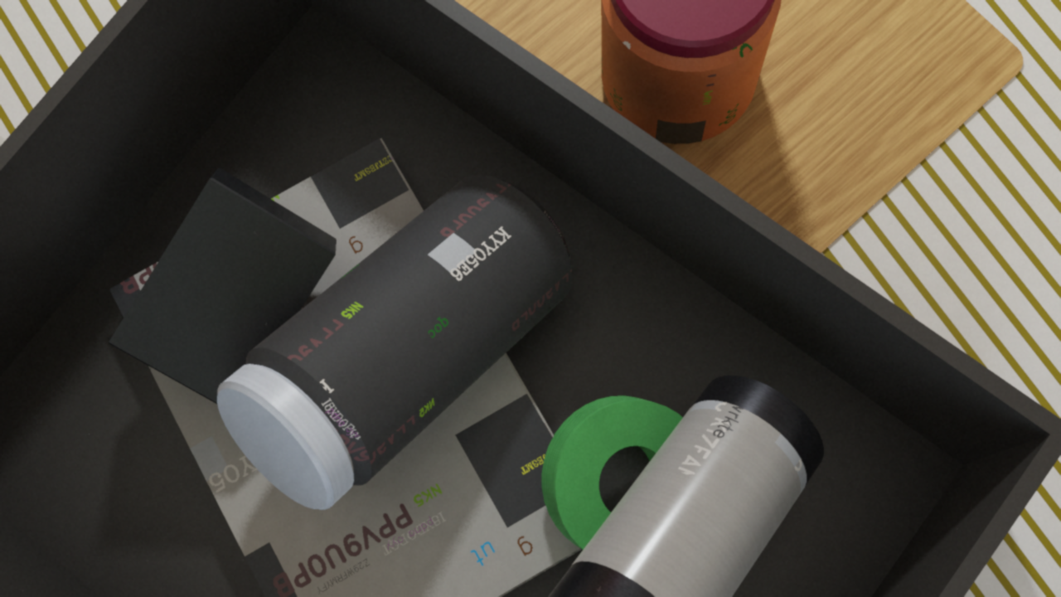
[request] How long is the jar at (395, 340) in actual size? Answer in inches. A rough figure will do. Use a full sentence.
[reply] The span of the jar at (395, 340) along its longest direction is 6 in.
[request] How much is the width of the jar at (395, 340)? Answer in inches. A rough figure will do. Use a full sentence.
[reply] The width across the jar at (395, 340) works out to 3 in.
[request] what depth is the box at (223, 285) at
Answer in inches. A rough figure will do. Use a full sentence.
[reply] The box at (223, 285) is at a depth of 21 in.
